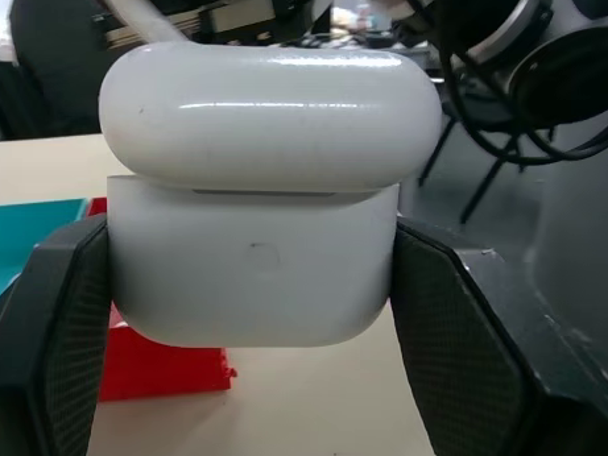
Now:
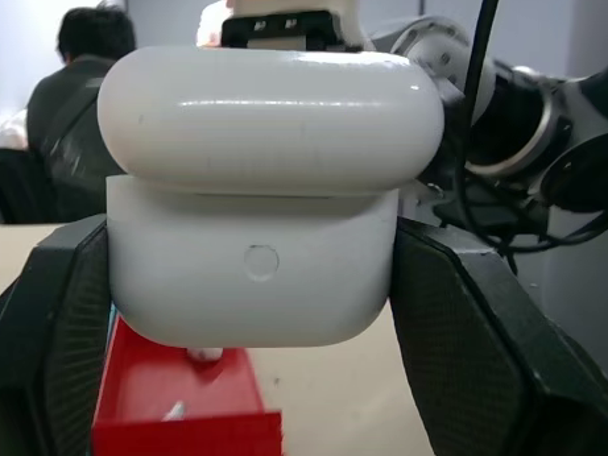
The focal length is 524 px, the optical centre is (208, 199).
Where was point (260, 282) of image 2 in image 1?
moved
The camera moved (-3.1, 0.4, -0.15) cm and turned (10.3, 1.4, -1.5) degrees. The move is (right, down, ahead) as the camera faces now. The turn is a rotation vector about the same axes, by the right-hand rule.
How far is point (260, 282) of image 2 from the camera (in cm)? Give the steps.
Match in image 1: it moved, so can't triangulate
Depth ≈ 8.7 cm
